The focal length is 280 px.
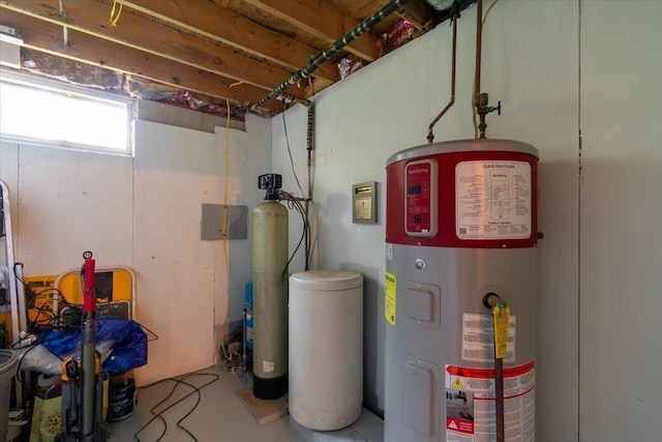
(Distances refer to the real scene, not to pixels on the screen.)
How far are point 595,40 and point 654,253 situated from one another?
2.60ft

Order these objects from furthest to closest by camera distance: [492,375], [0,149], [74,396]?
[0,149]
[74,396]
[492,375]

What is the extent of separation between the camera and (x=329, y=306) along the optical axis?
1.67 metres

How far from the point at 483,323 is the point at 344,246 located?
49.4 inches

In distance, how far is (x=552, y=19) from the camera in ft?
3.74

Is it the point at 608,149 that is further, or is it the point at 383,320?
the point at 383,320

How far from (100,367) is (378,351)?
65.7 inches

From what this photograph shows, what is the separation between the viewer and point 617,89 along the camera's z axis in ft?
3.30

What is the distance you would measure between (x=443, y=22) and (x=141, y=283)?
2783 mm

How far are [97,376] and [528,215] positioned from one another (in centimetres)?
225

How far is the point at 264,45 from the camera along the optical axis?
1.88 metres

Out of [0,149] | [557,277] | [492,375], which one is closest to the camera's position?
[492,375]

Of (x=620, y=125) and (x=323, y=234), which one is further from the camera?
(x=323, y=234)

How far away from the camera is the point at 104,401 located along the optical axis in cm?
182

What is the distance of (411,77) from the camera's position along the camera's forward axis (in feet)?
5.47

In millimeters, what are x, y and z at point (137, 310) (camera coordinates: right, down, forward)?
(-1577, 723, 2285)

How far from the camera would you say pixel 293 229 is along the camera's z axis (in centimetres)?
269

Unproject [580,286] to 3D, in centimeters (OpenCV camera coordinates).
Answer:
(97, 25, 109)

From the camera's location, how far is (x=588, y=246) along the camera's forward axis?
3.51 ft

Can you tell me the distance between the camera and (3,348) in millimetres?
1733

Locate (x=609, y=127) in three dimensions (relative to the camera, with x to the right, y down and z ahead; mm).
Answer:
(1013, -338, 1021)

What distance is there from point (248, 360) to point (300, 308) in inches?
50.5

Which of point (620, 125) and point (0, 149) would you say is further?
point (0, 149)
